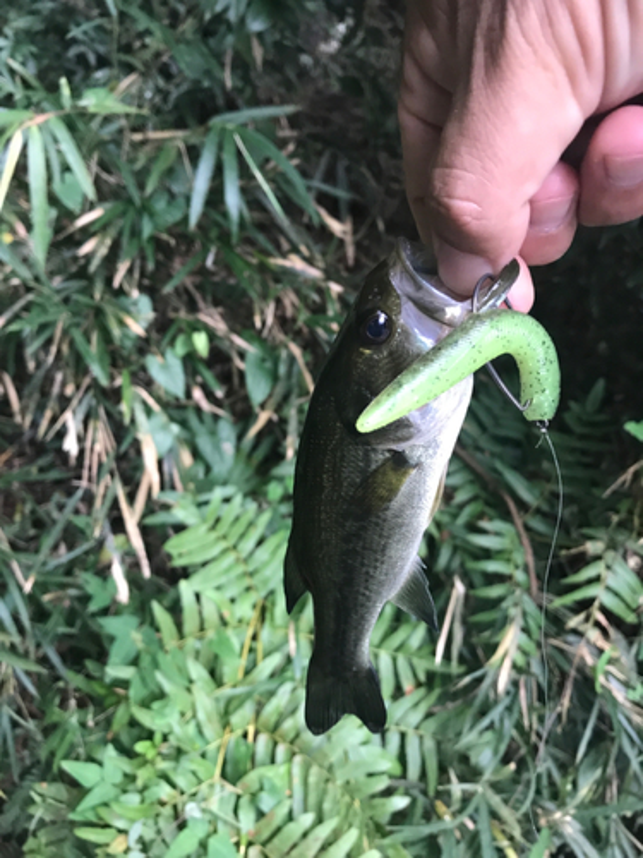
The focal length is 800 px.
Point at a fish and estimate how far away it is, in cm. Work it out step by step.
Pixel: (371, 484)
Edges: (330, 728), (408, 244)
Span in pixels = sqrt((408 - 330)**2 + (728 - 244)**2) = 490 px
Actual span ~ 13.3 cm
Depth = focal length * actual span / span in pixels = 800 * 13.3 / 490 = 21.7 cm
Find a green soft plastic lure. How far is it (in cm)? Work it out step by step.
Pixel: (470, 359)
Edges: (359, 417), (554, 347)
Span in pixels = sqrt((554 - 359)**2 + (417 - 347)**2) = 207 px
Actual span ~ 4.4 cm
Depth = focal length * actual span / span in pixels = 800 * 4.4 / 207 = 17.0 cm
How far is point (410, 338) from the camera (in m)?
0.20
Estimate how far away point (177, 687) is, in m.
0.32
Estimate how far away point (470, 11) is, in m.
0.18
